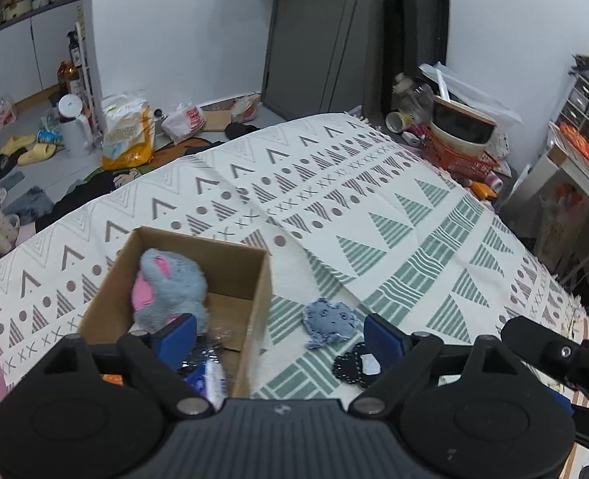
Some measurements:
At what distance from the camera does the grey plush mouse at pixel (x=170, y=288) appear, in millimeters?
256 mm
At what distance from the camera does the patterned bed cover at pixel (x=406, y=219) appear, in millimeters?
482 mm
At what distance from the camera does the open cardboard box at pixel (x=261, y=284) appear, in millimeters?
261 mm
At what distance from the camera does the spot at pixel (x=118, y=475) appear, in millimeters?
33 mm
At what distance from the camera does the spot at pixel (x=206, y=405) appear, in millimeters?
59 mm
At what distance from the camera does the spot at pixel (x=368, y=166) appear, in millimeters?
557 mm
